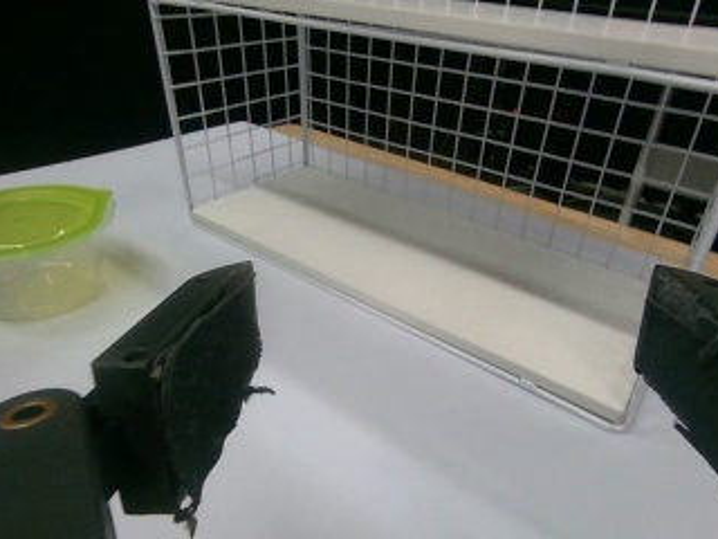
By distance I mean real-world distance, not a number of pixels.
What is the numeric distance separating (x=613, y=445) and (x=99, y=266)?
1.192 feet

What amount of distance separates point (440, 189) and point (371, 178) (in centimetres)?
8.1

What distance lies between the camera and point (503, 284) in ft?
1.21

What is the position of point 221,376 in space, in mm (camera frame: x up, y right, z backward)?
(-18, -23, -85)

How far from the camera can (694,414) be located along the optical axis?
71 millimetres

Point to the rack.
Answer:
(485, 169)

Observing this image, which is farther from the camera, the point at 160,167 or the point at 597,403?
the point at 160,167

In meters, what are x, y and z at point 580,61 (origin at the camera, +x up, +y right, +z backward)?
(0.092, 0.098, -0.208)

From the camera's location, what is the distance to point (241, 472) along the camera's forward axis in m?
0.25

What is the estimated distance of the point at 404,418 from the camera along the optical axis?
27.8cm

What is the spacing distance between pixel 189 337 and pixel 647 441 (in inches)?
10.99

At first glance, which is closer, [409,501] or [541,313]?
[409,501]

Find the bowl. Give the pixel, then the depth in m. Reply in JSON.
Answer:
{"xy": [23, 245], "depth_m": 0.315}

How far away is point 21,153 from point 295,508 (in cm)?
57.9

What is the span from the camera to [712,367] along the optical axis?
6.6 centimetres

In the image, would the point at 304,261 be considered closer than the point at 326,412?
No

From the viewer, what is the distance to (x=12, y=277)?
324 millimetres

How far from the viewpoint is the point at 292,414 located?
0.919 feet

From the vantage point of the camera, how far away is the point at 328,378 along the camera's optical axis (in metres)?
0.30
